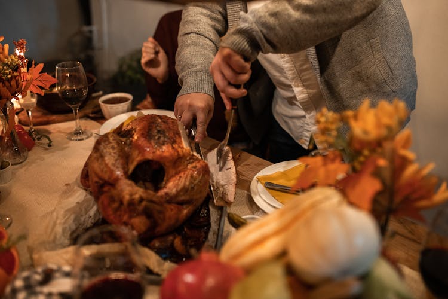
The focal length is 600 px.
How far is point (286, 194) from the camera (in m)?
1.337
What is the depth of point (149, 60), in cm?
192.6
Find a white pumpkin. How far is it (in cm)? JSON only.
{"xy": [334, 244], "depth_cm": 88.3}
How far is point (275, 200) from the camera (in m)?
1.321
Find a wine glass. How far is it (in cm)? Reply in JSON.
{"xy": [73, 92], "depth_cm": 157.9}
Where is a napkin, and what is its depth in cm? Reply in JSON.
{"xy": [282, 180], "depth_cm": 138.1}
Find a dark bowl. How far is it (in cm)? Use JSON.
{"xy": [58, 102], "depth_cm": 174.1}
